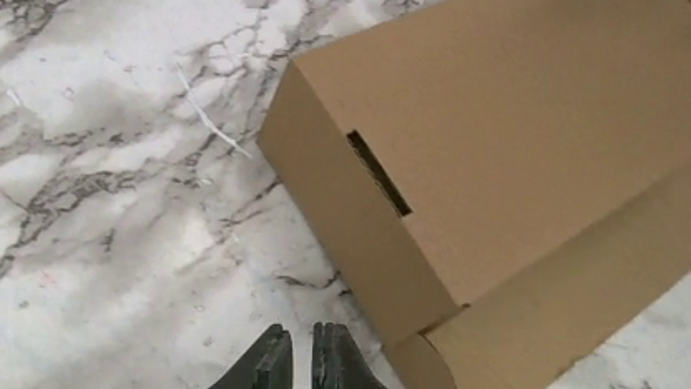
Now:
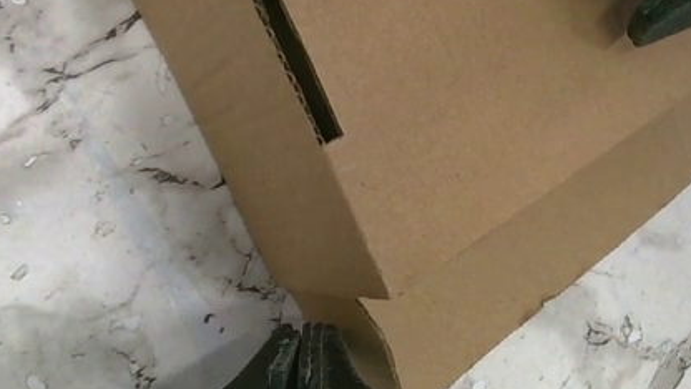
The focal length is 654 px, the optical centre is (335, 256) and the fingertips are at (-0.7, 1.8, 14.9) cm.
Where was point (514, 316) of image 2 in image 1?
[549, 374]
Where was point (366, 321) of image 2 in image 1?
[436, 359]
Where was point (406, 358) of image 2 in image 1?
out of view
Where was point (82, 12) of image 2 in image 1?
[241, 185]
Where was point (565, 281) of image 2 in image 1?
[585, 350]
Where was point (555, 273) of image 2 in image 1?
[578, 342]
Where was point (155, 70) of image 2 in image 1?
[285, 216]
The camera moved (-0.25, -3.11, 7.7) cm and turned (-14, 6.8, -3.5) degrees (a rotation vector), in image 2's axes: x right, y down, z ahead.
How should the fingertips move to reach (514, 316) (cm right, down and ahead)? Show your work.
Match in image 1: (549, 374)
Lens distortion: small
With the camera's turn undone = (549, 374) rotated by (14, -6.8, 3.5) degrees = (461, 222)
Shift in y = 222 − 316 = -94 px
Pixels from centre = 222 − 256 = -34 px
Depth = (focal length × move down − pixels from centre × move ahead) ÷ shift = (654 × (-3.11) − (-34) × 7.7) ÷ (-94) = (-2033.94 − (-261.8)) ÷ (-94) = -1772.14 ÷ (-94) = 18.9 cm
Right of the camera = (x − centre x) × depth ÷ focal length = (514 − 335) × 18.9 ÷ 654 = 5.2 cm
Down from the camera = (y − centre y) × depth ÷ focal length = (316 − 256) × 18.9 ÷ 654 = 1.7 cm
From the fingertips = (right, down, depth) − fingertips = (5.2, 1.7, 18.9) − (-0.7, 1.8, 14.9) = (5.9, -0.1, 4.0) cm
Between the fingers? no
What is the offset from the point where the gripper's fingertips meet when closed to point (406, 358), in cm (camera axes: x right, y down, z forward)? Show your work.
Match in image 1: out of view, so can't triangulate
Depth ≈ 17.4 cm
Right of the camera = (x − centre x) × depth ÷ focal length = (406 − 335) × 17.4 ÷ 654 = 1.9 cm
Down from the camera = (y − centre y) × depth ÷ focal length = (358 − 256) × 17.4 ÷ 654 = 2.7 cm
From the fingertips = (right, down, depth) − fingertips = (1.9, 2.7, 17.4) − (-0.7, 1.8, 14.9) = (2.6, 0.9, 2.5) cm
Between the fingers? no
